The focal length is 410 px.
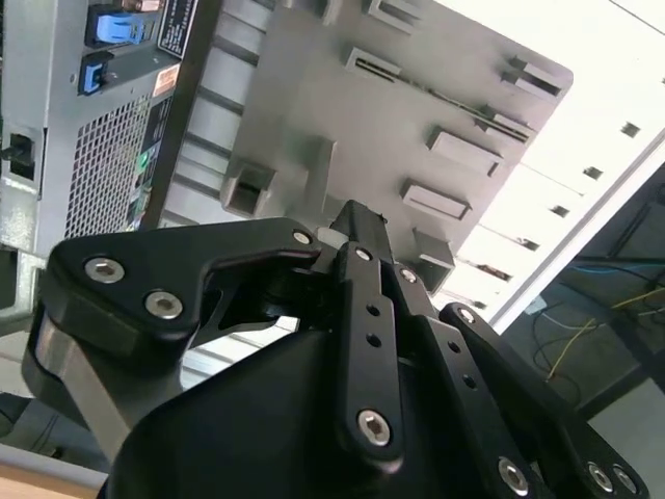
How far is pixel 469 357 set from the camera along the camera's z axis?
0.10 metres

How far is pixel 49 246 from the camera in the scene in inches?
8.15

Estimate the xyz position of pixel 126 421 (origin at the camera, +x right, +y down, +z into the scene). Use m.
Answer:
(-0.032, 0.028, 0.064)

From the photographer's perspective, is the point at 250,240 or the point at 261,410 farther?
the point at 250,240

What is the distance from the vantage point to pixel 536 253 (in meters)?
0.38

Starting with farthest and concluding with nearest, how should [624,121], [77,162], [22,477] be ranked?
[22,477]
[624,121]
[77,162]

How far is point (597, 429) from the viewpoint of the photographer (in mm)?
1672

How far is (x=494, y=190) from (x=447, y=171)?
0.146ft

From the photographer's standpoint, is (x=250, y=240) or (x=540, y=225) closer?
(x=250, y=240)

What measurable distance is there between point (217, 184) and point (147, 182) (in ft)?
0.19

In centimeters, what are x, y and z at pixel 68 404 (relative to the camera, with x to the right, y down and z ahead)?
(-5.3, 3.2, 8.2)

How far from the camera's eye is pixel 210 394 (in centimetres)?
6.6

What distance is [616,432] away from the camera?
1.60 metres

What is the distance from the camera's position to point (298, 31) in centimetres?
28.6

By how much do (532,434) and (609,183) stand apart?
1.068 feet

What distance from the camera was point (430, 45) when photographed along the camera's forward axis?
0.939 feet

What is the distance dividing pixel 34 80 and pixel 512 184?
1.078 ft

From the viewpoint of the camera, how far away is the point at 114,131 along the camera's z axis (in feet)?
0.76

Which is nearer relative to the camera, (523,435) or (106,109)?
(523,435)

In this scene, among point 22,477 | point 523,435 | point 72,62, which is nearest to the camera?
point 523,435

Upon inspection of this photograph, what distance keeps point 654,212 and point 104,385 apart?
1.47 m

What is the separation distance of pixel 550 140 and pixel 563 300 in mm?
1221

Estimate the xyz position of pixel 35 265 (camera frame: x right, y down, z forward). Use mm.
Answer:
(-159, 10, 220)
